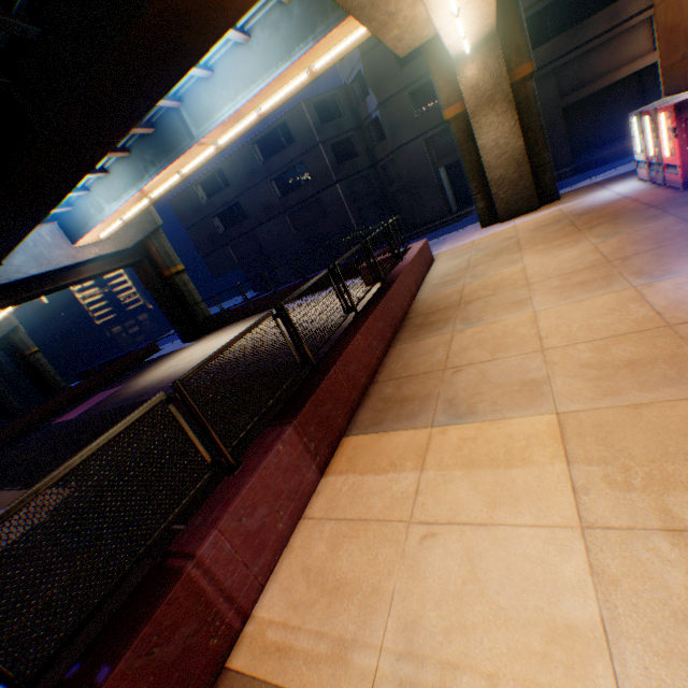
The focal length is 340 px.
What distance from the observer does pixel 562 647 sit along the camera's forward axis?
88.6 inches

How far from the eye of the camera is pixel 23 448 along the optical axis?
54.0 feet

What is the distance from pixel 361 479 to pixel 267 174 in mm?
29896

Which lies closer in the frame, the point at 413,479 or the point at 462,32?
the point at 413,479

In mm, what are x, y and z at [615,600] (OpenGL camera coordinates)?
(1849, -1747, -2344)

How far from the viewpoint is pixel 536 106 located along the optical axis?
41.6 feet

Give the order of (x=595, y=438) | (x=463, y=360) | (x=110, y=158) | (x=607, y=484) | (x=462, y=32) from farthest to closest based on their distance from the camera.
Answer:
(x=110, y=158), (x=462, y=32), (x=463, y=360), (x=595, y=438), (x=607, y=484)

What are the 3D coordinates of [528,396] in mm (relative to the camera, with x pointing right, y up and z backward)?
(2410, -681, -4496)

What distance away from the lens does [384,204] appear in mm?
28859

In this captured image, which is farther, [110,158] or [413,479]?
[110,158]

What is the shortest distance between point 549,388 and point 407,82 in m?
25.3

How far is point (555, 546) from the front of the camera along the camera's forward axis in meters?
2.79

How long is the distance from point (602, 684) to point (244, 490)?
313cm

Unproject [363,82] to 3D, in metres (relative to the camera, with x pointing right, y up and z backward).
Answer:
(1.44, 18.89, -24.83)

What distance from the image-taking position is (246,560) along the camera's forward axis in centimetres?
355

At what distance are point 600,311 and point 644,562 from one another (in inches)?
165

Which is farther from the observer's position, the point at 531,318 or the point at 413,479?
the point at 531,318

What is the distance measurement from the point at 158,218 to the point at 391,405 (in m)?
23.4

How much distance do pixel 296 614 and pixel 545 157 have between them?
16178 mm

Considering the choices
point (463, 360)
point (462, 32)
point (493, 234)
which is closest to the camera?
point (463, 360)

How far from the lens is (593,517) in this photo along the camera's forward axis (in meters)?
2.86

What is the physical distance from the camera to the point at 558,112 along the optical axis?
20.8 metres

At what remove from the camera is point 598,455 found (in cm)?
334
